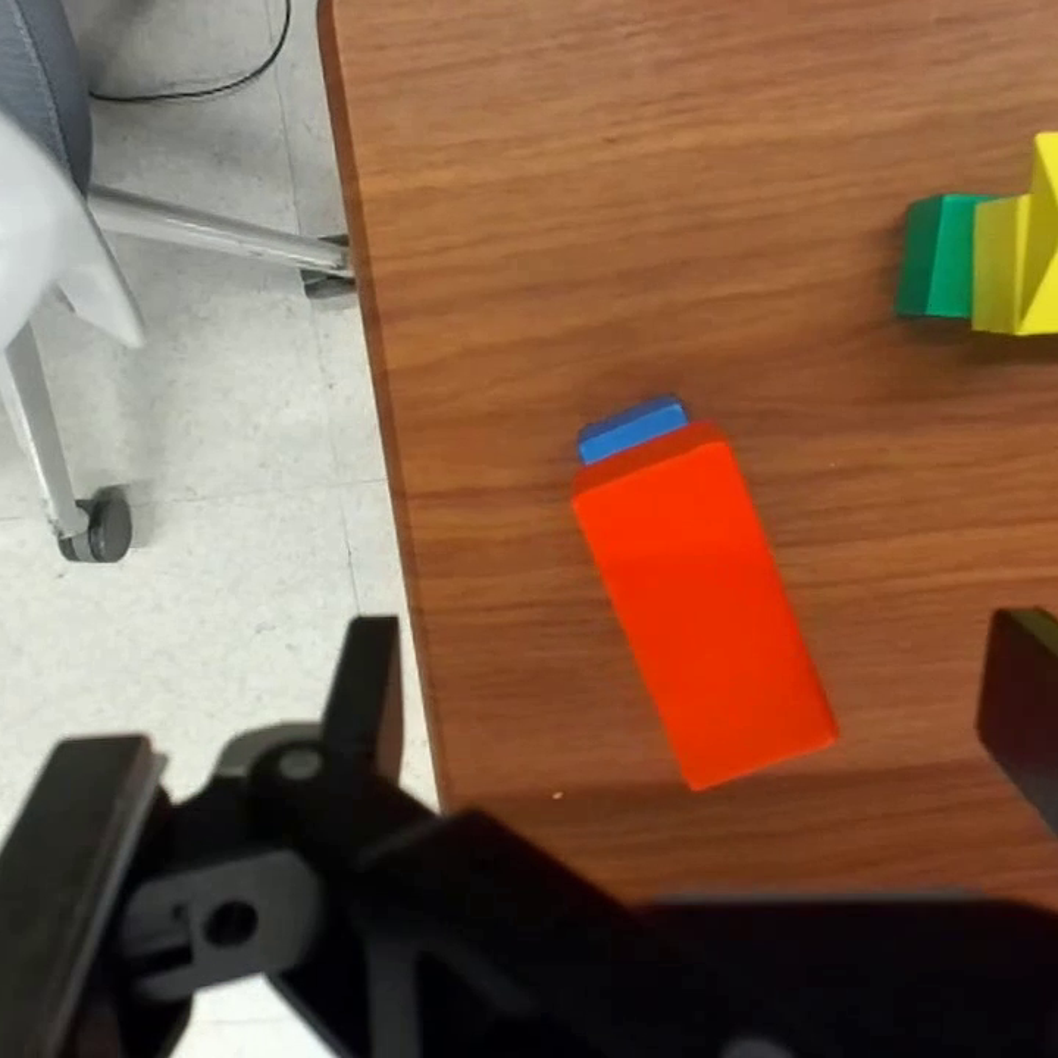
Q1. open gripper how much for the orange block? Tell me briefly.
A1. Looks like 1.1 in.

